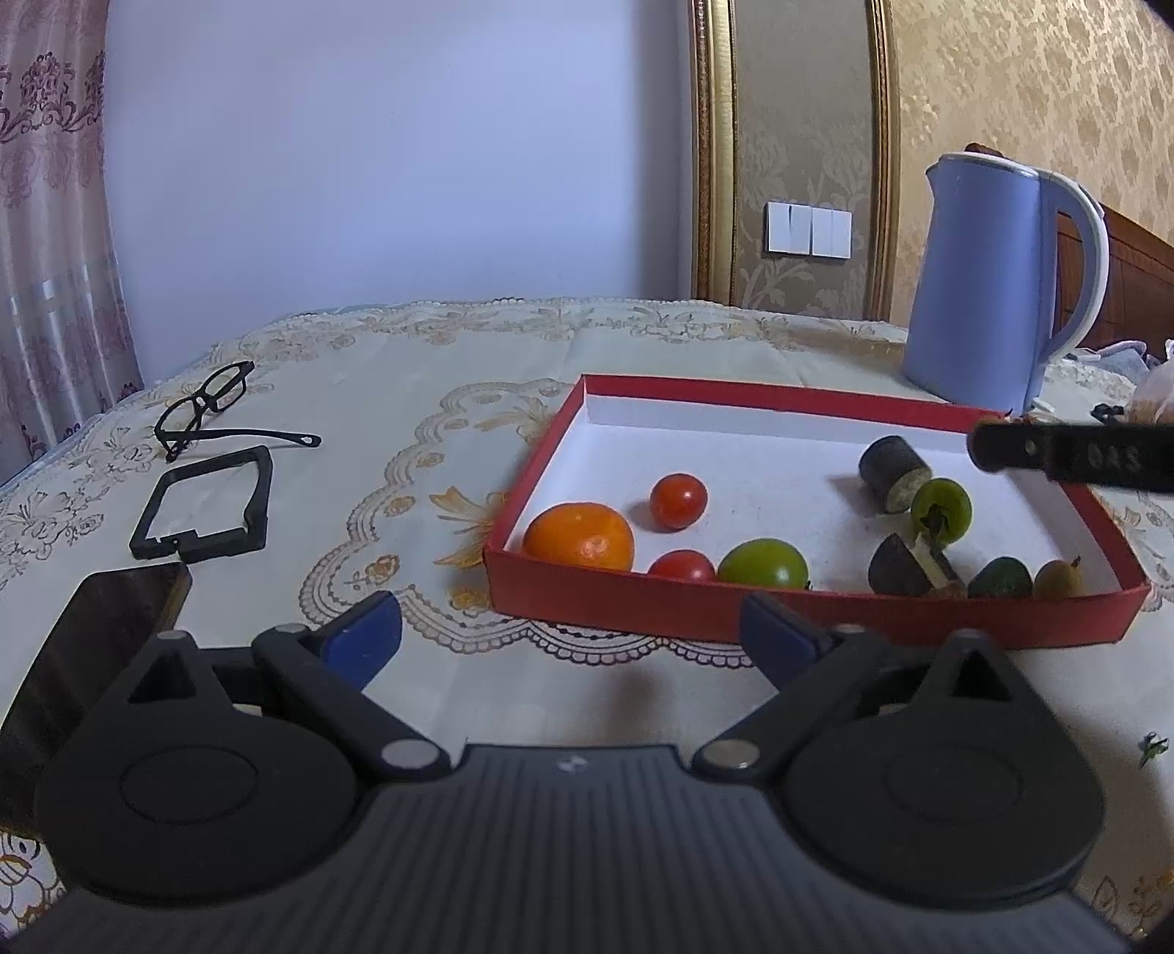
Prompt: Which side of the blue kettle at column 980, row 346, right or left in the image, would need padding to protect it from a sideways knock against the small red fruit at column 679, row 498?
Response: left

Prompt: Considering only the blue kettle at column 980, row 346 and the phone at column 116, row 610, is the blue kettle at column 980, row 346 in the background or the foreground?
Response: the background

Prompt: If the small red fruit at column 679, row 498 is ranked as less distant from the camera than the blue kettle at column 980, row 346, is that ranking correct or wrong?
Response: correct

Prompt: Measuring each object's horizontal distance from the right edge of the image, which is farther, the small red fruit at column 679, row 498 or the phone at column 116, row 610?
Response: the phone

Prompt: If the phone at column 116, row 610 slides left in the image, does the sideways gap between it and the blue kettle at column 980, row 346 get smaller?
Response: no

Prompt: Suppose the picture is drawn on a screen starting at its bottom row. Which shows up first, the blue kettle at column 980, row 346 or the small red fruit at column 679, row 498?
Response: the small red fruit

